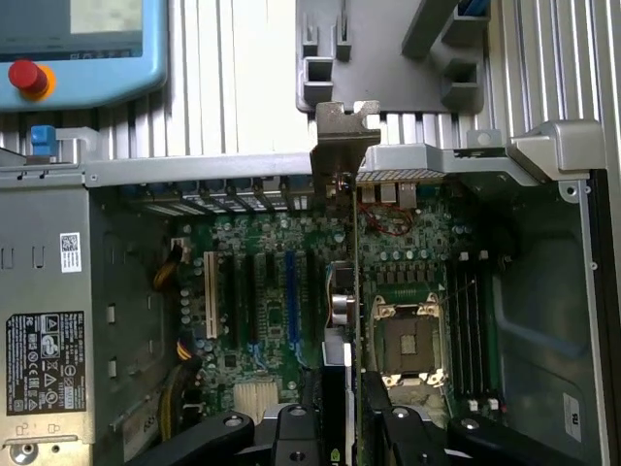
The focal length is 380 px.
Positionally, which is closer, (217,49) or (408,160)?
(408,160)

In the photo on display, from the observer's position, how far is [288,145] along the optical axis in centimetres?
41.7

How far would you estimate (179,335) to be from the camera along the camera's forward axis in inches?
14.84

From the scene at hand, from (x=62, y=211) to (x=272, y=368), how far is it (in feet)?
0.784

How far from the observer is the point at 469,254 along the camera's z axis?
0.384 m

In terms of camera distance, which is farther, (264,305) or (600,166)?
(264,305)

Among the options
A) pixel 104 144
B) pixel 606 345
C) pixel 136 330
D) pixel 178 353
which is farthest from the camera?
pixel 104 144

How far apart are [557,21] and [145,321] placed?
538 millimetres

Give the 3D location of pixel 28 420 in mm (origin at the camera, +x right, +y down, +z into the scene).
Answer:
(-179, 117, 241)

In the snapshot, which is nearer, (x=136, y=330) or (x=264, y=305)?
(x=136, y=330)

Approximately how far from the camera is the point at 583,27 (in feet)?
1.405

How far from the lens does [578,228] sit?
249 millimetres

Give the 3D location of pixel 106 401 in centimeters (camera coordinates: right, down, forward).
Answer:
(-13.8, 11.1, 25.7)

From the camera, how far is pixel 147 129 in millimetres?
415

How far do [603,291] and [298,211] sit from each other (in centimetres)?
26.0

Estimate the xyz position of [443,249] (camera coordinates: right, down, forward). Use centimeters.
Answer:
(13.9, 1.3, 39.5)

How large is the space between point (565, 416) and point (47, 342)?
1.216 feet

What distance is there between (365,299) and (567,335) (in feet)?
0.575

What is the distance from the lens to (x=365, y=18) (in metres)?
0.421

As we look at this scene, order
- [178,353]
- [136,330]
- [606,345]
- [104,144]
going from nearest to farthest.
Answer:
[606,345], [136,330], [178,353], [104,144]

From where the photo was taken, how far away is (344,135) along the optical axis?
130 millimetres

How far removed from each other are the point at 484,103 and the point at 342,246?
22.9cm

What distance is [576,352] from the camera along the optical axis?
0.262 m
